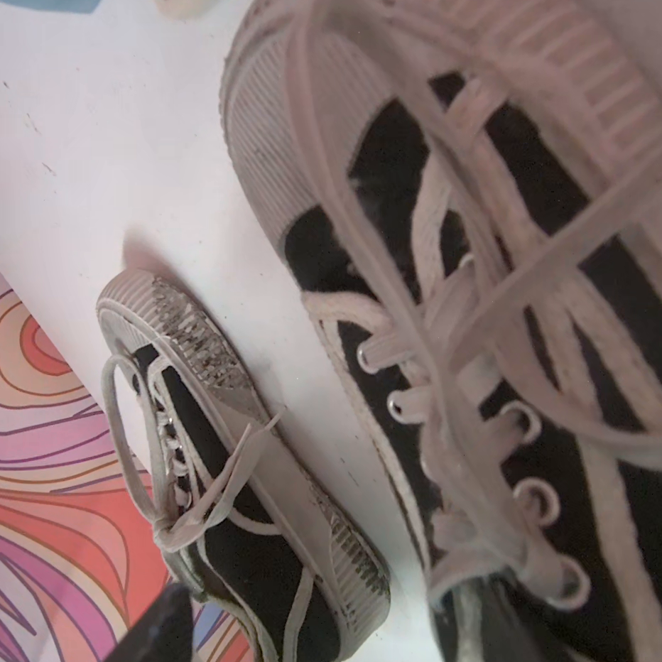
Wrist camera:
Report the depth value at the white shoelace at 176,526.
25.5 cm
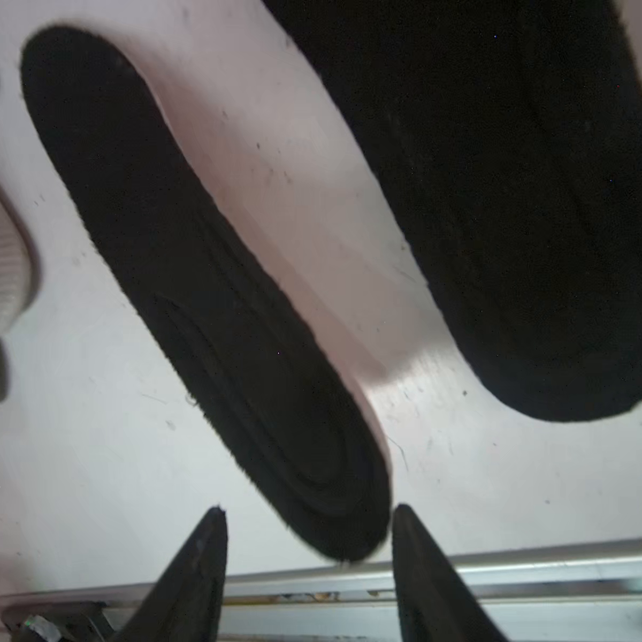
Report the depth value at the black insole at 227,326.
15.7 cm
